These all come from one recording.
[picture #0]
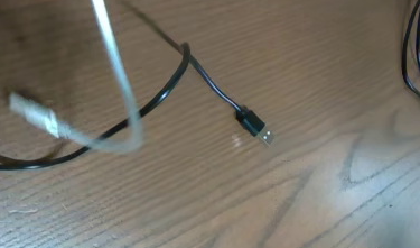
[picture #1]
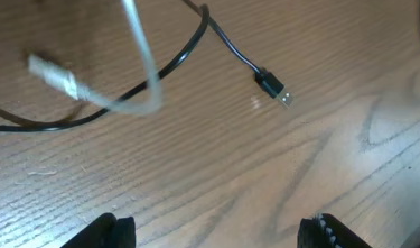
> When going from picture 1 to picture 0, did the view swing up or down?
up
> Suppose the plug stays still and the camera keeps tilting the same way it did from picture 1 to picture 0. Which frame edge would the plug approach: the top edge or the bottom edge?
the bottom edge
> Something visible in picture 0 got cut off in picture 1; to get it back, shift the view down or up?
up
